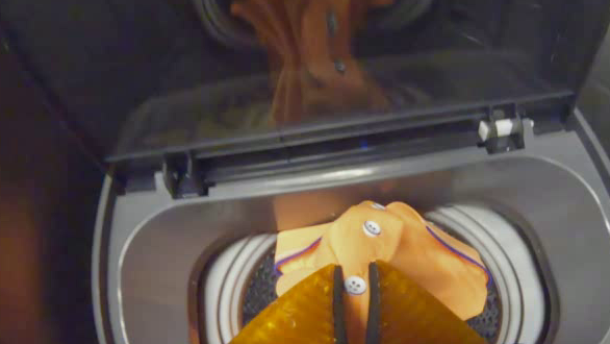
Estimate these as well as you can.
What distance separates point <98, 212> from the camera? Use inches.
8.9in

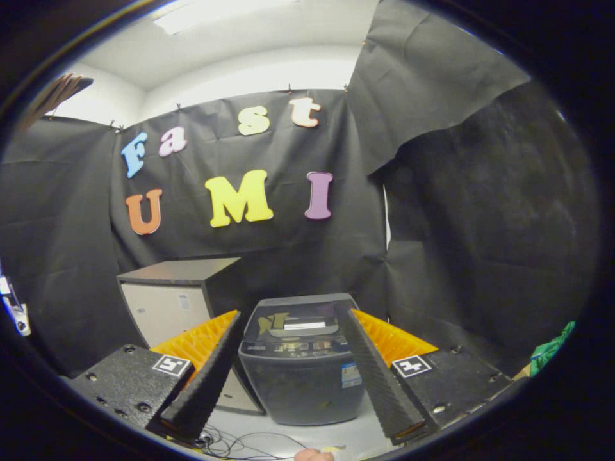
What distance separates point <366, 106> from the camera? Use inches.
32.0in

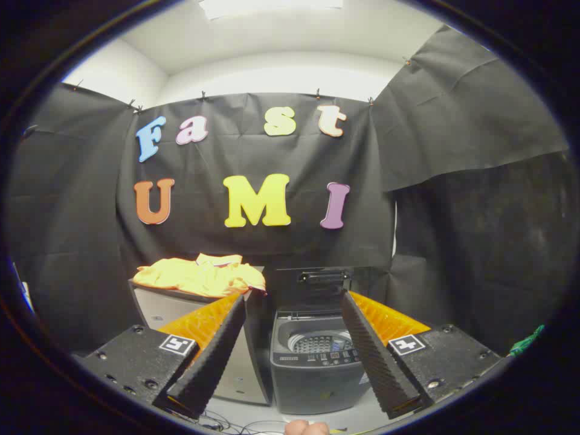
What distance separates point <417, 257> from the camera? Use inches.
32.6in

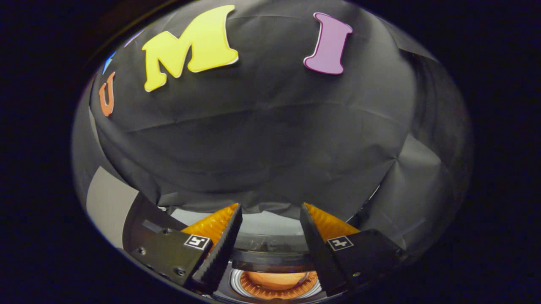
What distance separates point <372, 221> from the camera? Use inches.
17.8in

